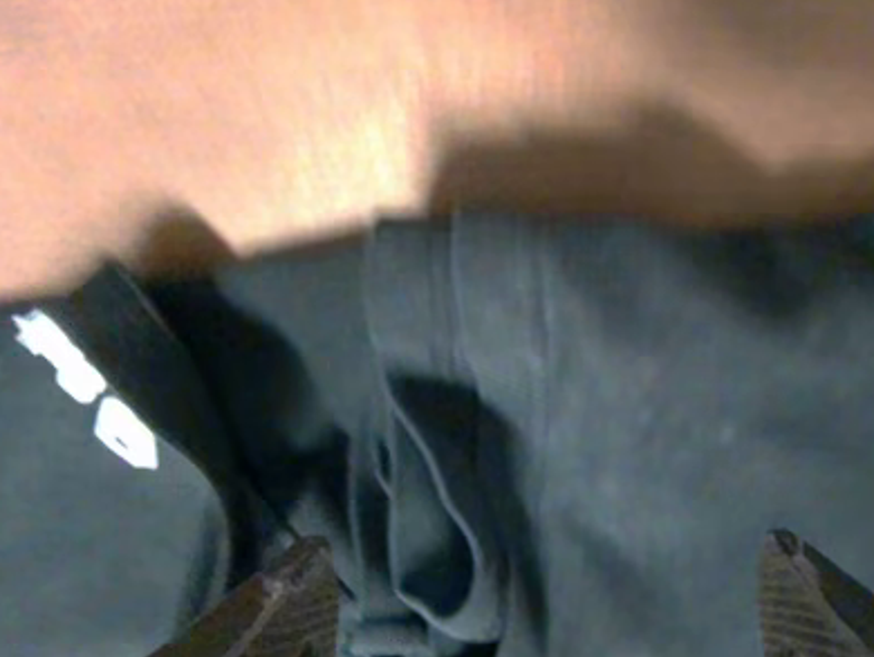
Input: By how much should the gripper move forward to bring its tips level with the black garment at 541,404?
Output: roughly 9.9 centimetres
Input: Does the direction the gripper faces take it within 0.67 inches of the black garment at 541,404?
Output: no
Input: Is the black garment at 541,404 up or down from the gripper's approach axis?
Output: down
